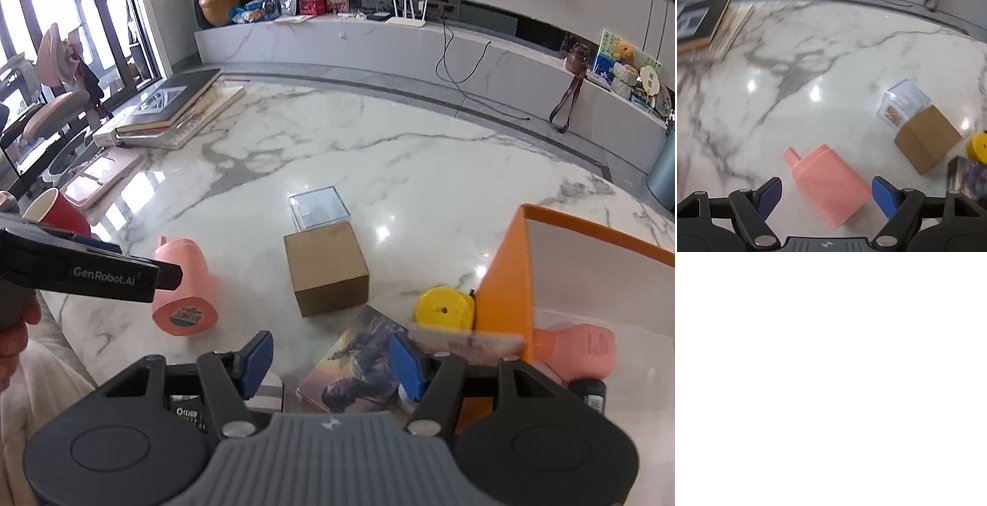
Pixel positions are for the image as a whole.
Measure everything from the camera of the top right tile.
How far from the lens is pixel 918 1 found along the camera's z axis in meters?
1.313

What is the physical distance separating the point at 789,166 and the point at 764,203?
13.4 centimetres

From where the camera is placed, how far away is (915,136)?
215 mm

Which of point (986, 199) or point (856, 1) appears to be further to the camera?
point (856, 1)

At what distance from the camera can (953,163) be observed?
0.230m

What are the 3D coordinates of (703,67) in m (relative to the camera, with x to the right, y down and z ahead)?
(-0.244, -0.113, 0.328)

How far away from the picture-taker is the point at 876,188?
13.2 cm

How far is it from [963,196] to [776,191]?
0.358ft

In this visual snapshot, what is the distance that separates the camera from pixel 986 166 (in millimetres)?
229

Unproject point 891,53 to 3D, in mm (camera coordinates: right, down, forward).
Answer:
(109, -133, 353)

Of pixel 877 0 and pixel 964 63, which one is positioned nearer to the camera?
pixel 964 63

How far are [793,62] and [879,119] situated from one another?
0.553ft

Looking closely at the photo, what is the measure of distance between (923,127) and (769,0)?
154.2cm

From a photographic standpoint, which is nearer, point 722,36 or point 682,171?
point 682,171

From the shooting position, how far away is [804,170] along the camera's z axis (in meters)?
0.180

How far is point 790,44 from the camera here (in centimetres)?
35.8

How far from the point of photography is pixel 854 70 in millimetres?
324
